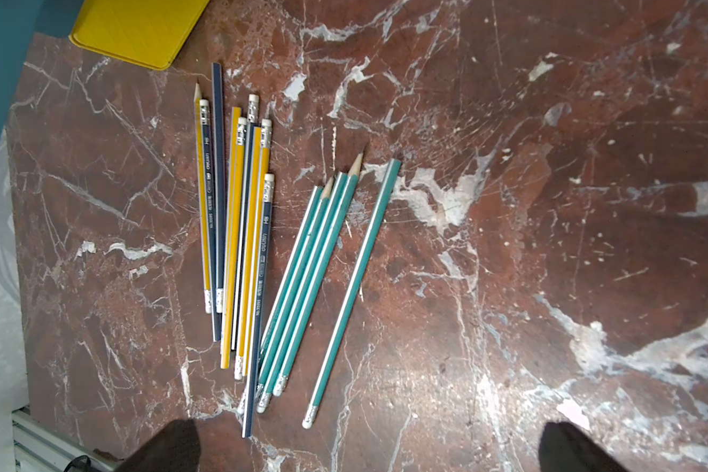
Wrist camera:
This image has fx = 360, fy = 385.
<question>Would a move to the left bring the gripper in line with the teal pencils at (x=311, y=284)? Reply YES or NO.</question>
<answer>YES</answer>
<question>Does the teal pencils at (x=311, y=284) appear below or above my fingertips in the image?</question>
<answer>above</answer>
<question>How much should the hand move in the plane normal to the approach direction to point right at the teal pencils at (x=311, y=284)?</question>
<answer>left by 4.1 cm; down by 5.7 cm</answer>
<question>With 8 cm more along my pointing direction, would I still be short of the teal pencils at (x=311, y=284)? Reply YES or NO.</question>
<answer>YES</answer>
